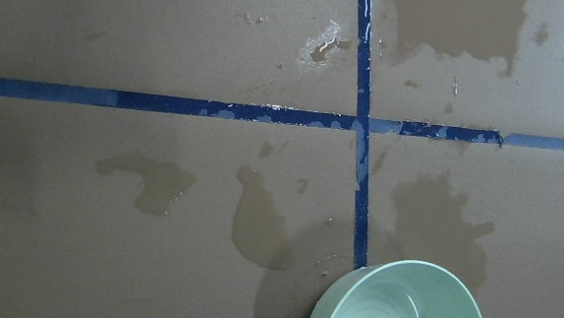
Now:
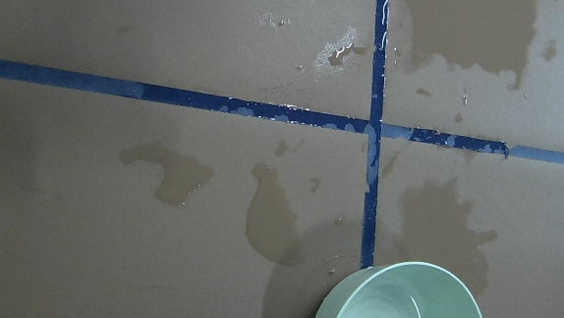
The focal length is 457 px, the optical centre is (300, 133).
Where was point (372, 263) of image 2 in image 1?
[366, 263]
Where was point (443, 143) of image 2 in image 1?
[434, 135]
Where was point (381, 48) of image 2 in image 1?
[365, 41]
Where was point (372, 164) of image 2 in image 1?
[362, 161]
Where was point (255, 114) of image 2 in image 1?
[237, 116]
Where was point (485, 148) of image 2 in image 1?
[479, 138]
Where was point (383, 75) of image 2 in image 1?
[369, 68]
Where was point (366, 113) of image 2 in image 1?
[352, 109]
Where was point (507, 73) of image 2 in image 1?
[498, 59]
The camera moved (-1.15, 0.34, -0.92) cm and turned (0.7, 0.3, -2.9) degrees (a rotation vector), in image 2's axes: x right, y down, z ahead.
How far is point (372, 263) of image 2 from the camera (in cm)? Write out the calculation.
In image 1: (366, 263)
Lens distortion: small
Without the rotation = (366, 263) rotated by (-0.7, -0.3, 2.9) degrees = (357, 272)
Parallax in x = 357 - 372 = -15 px
Pixels from centre = 357 - 300 = 57 px
Depth = (focal length * move right - pixels from centre * move ahead) / parallax = (457 * (-1.15) - 57 * (-0.92)) / (-15) = (-525.55 - (-52.44)) / (-15) = -473.11 / (-15) = 31.5 cm
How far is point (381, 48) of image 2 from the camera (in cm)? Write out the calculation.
In image 1: (365, 41)
Lens distortion: small
Without the rotation = (365, 41) rotated by (-0.7, -0.3, 2.9) degrees = (367, 50)
Parallax in x = 367 - 381 = -14 px
Pixels from centre = 367 - 300 = 67 px
Depth = (focal length * move right - pixels from centre * move ahead) / parallax = (457 * (-1.15) - 67 * (-0.92)) / (-14) = (-525.55 - (-61.64)) / (-14) = -463.91 / (-14) = 33.1 cm
